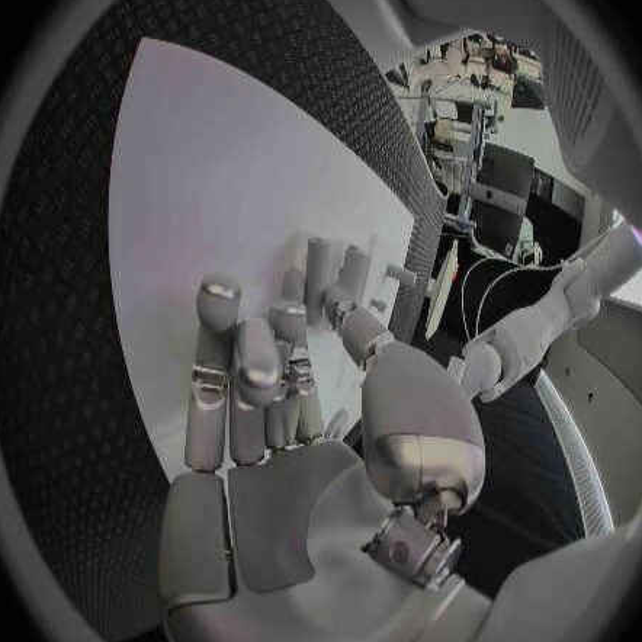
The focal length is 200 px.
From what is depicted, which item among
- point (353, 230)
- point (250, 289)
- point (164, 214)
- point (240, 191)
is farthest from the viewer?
point (353, 230)

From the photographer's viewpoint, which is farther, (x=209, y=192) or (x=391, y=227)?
(x=391, y=227)

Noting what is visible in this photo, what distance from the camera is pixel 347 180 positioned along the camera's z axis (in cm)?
15.6

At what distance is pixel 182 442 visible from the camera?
106mm

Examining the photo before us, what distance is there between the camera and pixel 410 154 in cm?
24.2

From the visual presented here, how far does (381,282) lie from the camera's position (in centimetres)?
26.9

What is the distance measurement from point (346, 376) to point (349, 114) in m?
0.261

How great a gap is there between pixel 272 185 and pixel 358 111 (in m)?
0.112

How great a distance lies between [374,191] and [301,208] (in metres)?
0.106

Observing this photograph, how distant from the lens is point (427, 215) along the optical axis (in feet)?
1.297

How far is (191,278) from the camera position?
88mm

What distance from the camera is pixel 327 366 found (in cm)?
22.9

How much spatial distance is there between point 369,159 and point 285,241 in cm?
12.6

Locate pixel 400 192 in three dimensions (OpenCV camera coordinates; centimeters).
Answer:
(11.5, -15.2, 24.8)

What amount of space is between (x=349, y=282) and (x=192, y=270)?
11.5 centimetres

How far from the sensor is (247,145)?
0.087 m

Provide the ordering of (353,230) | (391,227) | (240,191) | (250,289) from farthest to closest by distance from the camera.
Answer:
(391,227), (353,230), (250,289), (240,191)

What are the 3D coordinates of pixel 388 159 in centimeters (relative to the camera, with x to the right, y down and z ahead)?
(8.1, -16.0, 19.9)

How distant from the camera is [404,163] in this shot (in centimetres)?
23.5

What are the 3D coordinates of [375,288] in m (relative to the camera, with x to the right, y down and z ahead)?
(0.074, -0.036, 0.257)

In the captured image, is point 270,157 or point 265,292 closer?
point 270,157

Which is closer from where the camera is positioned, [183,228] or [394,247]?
[183,228]
